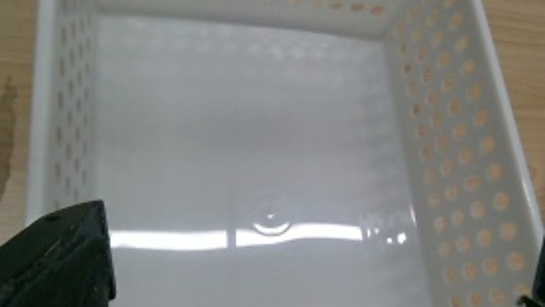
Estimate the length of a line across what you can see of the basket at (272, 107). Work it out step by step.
True size ≈ 20.7 cm
Opposite edges: (30, 208), (534, 208)
Size in pixels = 534 - 30 = 504 px
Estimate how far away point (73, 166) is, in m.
0.184
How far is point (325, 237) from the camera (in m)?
0.252
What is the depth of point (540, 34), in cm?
35.7
